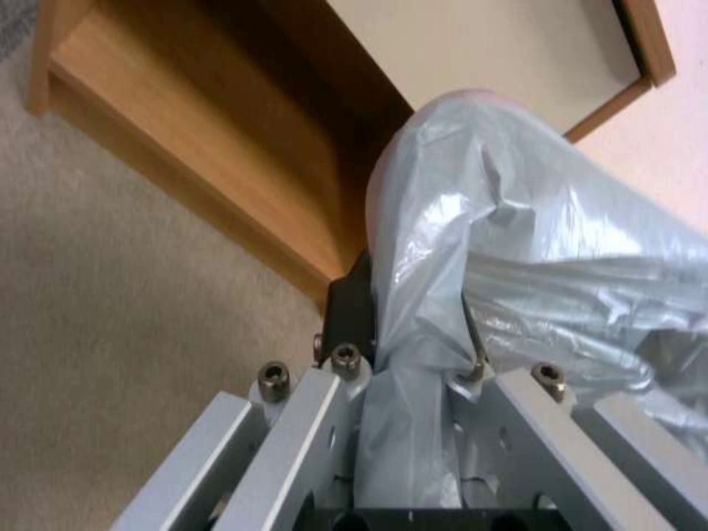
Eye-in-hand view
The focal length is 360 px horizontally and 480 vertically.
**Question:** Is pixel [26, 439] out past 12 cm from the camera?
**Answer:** yes

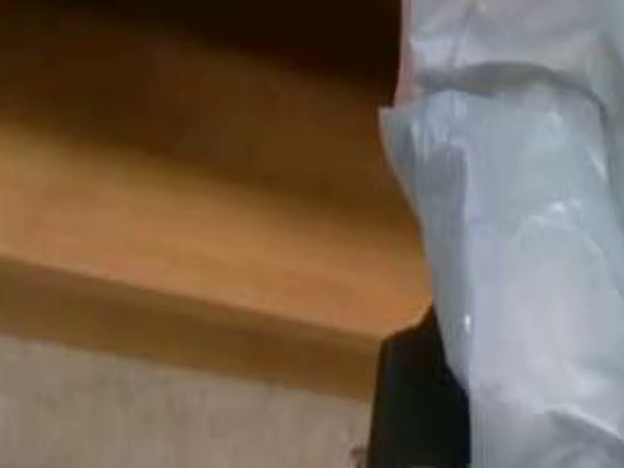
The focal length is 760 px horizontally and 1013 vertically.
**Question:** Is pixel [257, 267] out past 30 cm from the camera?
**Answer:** yes

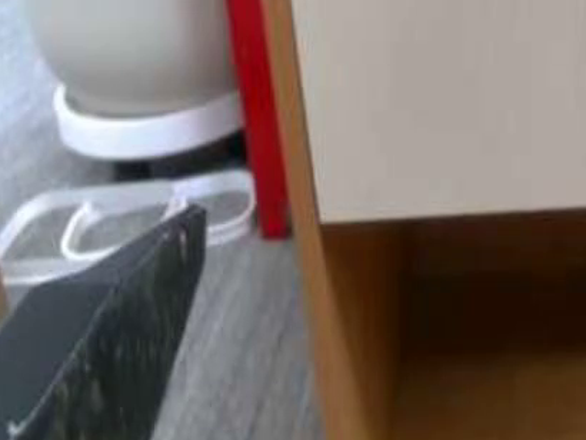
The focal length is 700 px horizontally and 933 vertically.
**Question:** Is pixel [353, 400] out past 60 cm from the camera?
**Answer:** no

